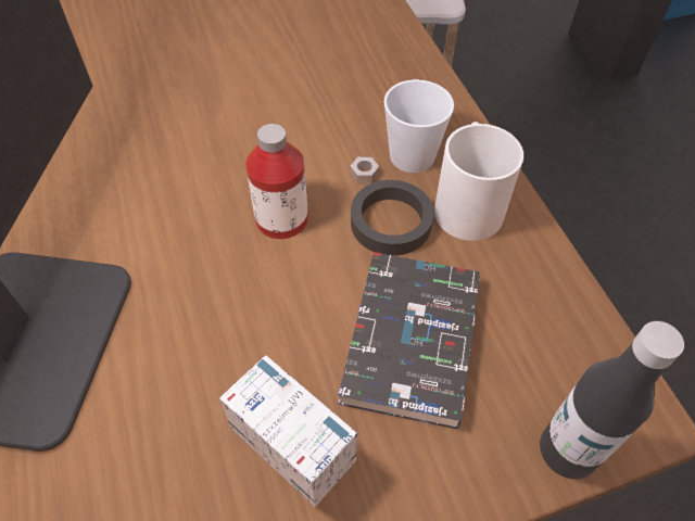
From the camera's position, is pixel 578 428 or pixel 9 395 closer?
pixel 578 428

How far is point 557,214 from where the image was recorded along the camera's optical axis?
6.239 feet

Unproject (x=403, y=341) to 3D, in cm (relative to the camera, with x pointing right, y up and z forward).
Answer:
(6.0, -8.6, 68.6)

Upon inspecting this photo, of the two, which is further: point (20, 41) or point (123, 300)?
point (123, 300)

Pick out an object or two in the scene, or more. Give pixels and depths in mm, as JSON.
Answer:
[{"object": "bottle", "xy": [609, 403], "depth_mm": 505}, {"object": "book", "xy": [412, 341], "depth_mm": 686}, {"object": "cup", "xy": [416, 110], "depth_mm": 853}, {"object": "mug", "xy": [471, 195], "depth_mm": 728}]

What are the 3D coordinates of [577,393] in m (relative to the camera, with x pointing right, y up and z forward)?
(0.194, -0.113, 0.541)

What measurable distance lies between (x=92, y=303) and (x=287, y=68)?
0.463m

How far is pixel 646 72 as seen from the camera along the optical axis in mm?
2286

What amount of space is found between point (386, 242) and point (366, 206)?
0.252 feet

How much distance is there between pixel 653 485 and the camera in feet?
4.737

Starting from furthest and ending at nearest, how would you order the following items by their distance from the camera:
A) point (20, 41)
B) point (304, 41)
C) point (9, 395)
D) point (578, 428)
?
point (304, 41) → point (9, 395) → point (20, 41) → point (578, 428)

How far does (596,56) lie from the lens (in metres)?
2.274

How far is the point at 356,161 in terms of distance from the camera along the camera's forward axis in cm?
84.6

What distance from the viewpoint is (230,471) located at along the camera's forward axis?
0.629 m

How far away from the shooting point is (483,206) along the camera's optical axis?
0.740m

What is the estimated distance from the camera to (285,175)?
0.710m

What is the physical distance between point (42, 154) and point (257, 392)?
1.122 feet

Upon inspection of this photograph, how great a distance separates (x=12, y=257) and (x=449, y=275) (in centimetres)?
50.6
